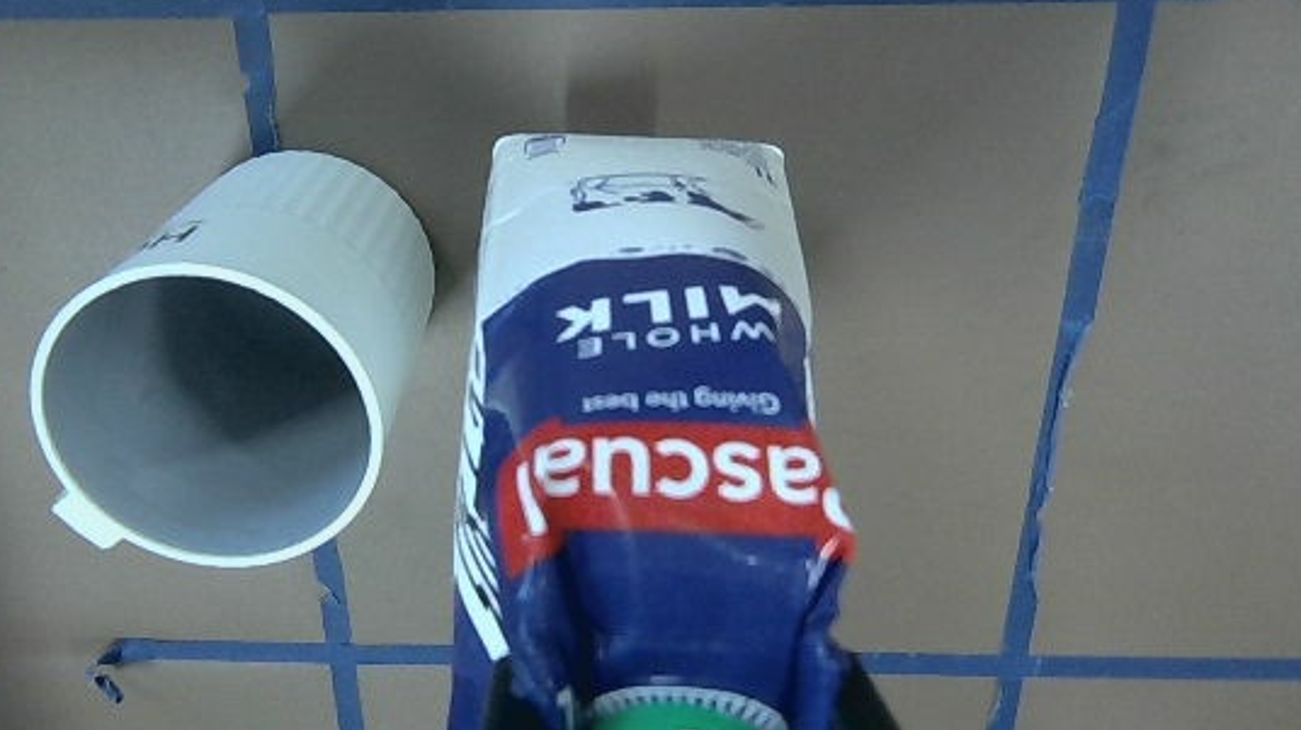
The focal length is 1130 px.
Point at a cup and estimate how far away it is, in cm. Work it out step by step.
Pixel: (214, 386)
Endpoints: (162, 553), (290, 151)
Size in pixels = sqrt((290 - 162)^2 + (553 - 151)^2) = 422 px
Physical size: about 11.7 cm
Distance from the camera = focal length * physical size / size in pixels = 1130 * 11.7 / 422 = 31.3 cm
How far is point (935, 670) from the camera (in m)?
0.408
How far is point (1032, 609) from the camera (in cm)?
39.5
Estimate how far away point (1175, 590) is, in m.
0.389
